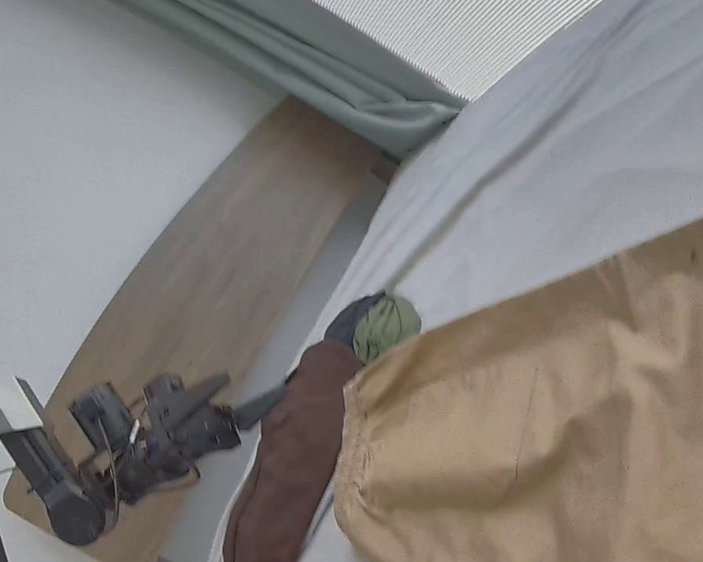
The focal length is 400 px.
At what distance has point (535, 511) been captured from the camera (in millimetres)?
189

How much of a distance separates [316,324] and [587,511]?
926 millimetres

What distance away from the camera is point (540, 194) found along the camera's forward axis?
445 mm

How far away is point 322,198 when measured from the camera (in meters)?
1.31

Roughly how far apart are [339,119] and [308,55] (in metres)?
0.23

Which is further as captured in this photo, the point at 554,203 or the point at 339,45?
the point at 339,45

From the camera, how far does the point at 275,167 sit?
1.29m

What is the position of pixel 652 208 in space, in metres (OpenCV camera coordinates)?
(0.229, -0.067, 0.268)

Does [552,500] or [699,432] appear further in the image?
[552,500]

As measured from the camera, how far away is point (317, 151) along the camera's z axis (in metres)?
1.37

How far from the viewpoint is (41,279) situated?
93.2cm

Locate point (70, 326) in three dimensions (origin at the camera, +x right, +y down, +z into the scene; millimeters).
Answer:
(-699, 82, 916)

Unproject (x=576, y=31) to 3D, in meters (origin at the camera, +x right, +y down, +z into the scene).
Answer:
(0.468, -0.581, 0.773)

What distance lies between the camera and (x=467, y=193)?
2.051 feet

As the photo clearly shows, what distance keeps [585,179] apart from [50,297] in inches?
44.91

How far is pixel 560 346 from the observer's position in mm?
255

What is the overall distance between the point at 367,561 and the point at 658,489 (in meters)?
0.27

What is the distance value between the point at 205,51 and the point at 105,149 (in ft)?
1.70

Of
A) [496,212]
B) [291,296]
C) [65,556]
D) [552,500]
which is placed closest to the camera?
[552,500]

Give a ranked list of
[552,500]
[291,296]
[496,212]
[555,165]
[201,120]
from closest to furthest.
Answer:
1. [552,500]
2. [555,165]
3. [496,212]
4. [291,296]
5. [201,120]

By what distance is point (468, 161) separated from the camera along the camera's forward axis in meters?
0.79

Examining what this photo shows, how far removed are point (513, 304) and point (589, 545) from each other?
7.46 inches

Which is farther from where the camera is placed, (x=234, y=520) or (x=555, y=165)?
(x=234, y=520)
